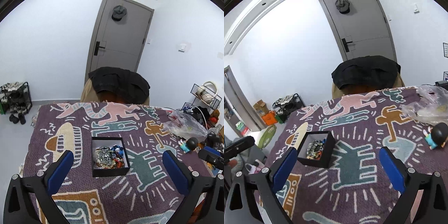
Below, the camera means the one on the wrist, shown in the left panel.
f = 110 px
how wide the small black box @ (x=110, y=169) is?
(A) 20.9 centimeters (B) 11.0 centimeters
B
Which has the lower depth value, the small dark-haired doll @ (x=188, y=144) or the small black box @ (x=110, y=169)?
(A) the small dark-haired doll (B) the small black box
B
